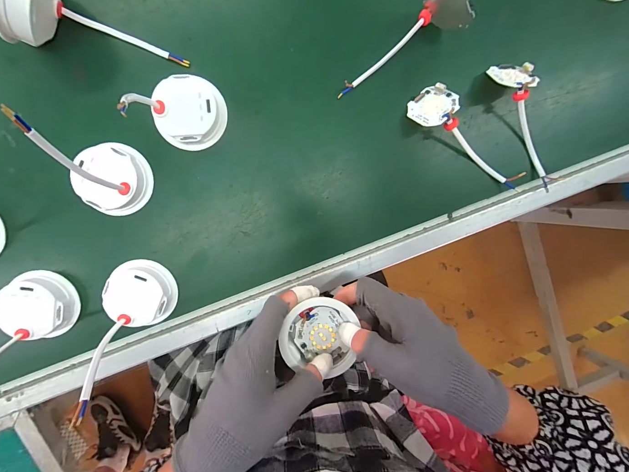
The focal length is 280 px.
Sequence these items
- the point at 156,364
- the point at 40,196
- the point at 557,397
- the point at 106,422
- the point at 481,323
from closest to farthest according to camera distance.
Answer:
the point at 557,397
the point at 40,196
the point at 156,364
the point at 106,422
the point at 481,323

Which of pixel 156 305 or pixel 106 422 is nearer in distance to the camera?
pixel 156 305

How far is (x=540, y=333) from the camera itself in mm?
1280

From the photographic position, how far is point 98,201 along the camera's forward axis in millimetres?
282

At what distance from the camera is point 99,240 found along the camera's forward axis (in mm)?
307

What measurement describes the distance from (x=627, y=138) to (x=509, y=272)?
3.057 feet

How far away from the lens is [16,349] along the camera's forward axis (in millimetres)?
332

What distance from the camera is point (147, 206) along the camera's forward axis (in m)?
0.306

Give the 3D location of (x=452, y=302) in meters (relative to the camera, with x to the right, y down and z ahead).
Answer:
(0.586, 0.284, 1.219)

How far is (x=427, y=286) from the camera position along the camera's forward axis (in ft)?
3.933

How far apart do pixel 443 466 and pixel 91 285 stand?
15.26 inches

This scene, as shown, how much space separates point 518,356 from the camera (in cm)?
132.4

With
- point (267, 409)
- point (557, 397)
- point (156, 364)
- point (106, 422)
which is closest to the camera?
point (267, 409)

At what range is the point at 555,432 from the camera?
0.715 ft

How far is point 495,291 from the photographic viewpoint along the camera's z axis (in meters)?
1.194

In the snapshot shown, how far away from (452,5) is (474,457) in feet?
1.553

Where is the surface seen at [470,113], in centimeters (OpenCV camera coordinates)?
(18.0, -14.1, 33.1)

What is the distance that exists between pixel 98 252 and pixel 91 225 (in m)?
0.030

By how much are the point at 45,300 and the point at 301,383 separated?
0.907ft

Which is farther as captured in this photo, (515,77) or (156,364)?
(156,364)

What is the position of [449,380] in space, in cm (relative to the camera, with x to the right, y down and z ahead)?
(9.8, 10.5, 20.7)

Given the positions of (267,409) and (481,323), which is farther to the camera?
(481,323)

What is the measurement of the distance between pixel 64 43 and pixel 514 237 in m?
1.303
